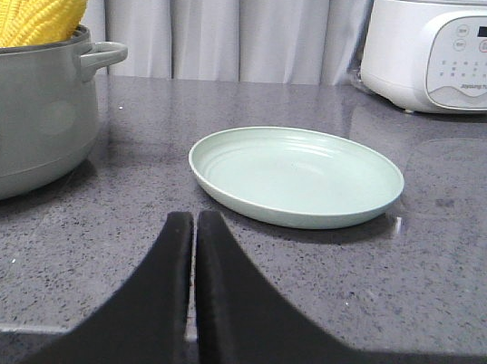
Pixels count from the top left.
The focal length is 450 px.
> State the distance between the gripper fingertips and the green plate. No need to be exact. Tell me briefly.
The separation between the fingertips and the green plate measures 33 cm.
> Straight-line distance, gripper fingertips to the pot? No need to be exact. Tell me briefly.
Distance from the claw tips to the pot is estimated at 27 cm.
